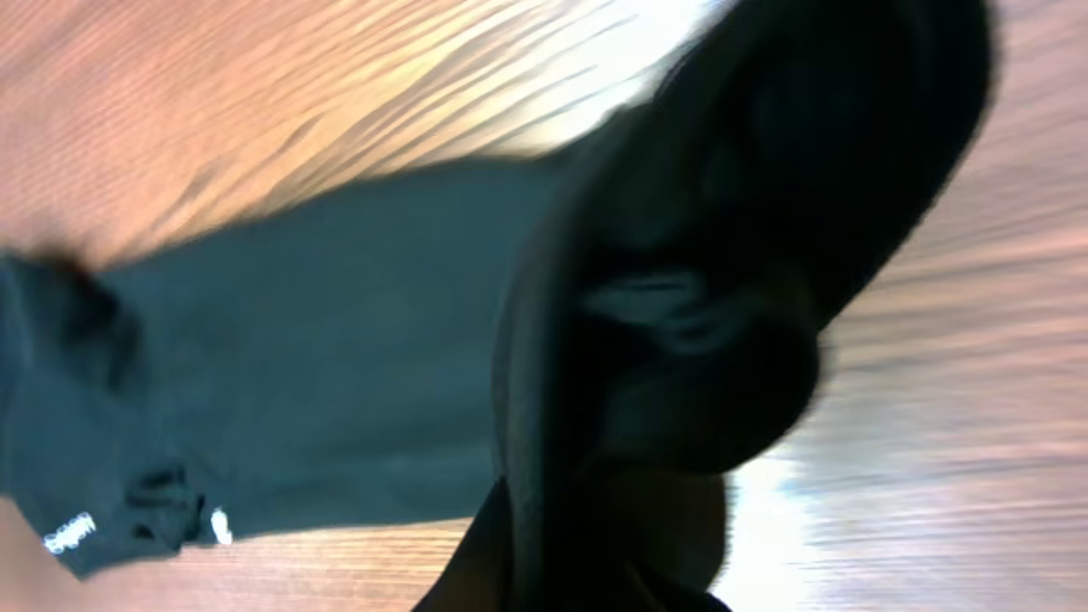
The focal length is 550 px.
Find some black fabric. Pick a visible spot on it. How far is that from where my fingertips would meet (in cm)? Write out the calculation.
Where the fingertips would meet: at (538, 506), depth ≈ 9.5 cm
Black fabric: at (247, 376), depth ≈ 27.9 cm
Ahead = object depth - fingertip depth = 27.9 - 9.5 = 18.4 cm
Right of the fingertips ≈ -14.8 cm
Down from the fingertips ≈ 0.2 cm
Distance = sqrt(ahead^2 + right^2 + down^2) = sqrt(18.4^2 + (-14.8)^2 + 0.2^2) = 23.6 cm
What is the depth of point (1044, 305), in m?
0.165
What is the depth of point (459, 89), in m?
0.211
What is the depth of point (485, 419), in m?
0.240
